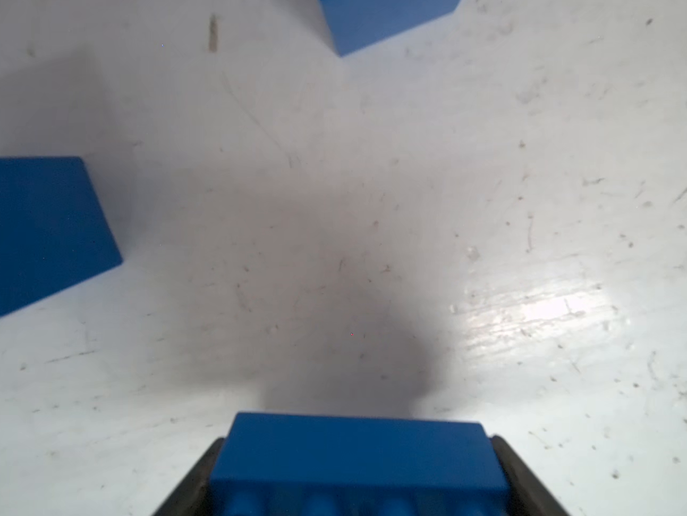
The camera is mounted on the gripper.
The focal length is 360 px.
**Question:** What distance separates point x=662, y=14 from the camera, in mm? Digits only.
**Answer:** 84

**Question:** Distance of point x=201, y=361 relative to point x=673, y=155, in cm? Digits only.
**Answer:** 14.9

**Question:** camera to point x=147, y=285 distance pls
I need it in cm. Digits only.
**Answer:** 11.5

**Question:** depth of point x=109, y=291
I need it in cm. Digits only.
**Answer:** 11.6

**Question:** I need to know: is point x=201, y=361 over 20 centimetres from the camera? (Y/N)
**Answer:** N

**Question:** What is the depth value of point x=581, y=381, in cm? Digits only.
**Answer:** 11.0

